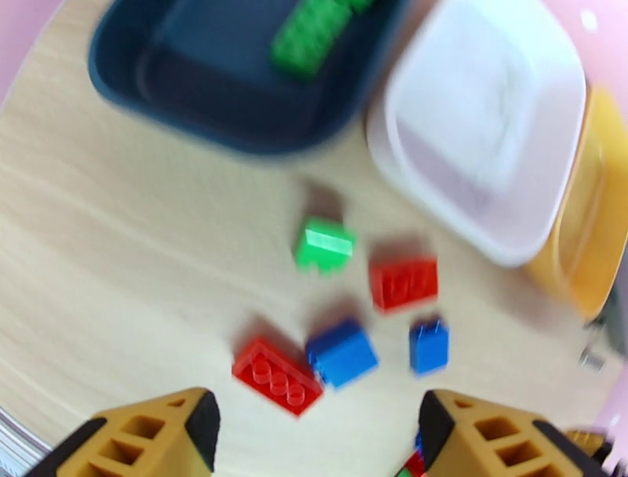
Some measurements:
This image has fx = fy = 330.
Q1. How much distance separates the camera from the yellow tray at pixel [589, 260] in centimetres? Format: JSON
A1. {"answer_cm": 28.6}

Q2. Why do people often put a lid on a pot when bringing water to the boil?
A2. To trap heat so it boils faster

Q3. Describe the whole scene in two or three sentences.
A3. A wrist or gripper camera looks down on a light wood-toned surface with red, blue and green toy bricks scattered on it. A dark blue tray, a white tray and a yellow container sit towards the top and right, and two yellow and black gripper fingers reach in from the bottom.

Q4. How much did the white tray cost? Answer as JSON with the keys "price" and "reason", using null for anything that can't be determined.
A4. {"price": null, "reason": "The photo does not show what the tray cost."}

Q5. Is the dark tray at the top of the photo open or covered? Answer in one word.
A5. Open

